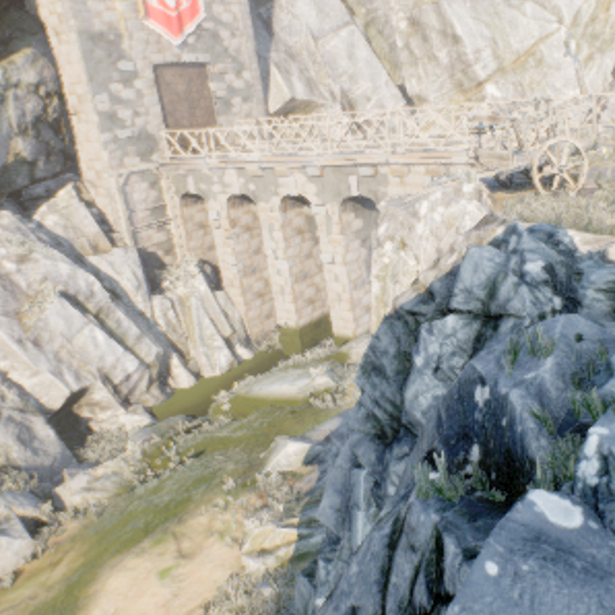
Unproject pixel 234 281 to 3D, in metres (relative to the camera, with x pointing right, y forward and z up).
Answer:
(-2.90, 29.17, 1.17)

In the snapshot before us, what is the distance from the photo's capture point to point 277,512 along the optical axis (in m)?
15.8

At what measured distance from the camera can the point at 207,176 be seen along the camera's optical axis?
28017mm

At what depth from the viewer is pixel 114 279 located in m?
27.3

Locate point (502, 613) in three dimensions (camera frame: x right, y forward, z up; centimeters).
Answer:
(90, 295, -138)

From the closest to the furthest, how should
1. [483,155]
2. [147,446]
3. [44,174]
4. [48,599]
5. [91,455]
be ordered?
[483,155] → [48,599] → [147,446] → [91,455] → [44,174]

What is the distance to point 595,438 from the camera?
147 inches

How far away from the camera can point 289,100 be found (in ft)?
112

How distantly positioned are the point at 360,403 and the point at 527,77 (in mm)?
30563

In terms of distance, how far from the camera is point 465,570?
12.2ft

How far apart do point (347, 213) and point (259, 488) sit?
10916 mm

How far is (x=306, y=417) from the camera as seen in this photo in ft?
67.4

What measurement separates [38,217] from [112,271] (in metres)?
3.35

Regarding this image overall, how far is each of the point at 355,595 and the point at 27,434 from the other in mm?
20258

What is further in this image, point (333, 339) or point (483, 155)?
point (333, 339)

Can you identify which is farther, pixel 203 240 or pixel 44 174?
pixel 203 240

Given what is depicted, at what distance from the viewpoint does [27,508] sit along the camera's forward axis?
65.0 ft

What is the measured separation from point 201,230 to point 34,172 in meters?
7.01

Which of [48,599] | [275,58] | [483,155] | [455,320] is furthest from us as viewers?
[275,58]

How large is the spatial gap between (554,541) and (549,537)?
0.04 metres

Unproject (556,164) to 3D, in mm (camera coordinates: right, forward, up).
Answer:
(4687, 11687, 2701)

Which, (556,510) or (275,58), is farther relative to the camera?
(275,58)

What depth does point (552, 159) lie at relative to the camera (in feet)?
38.2
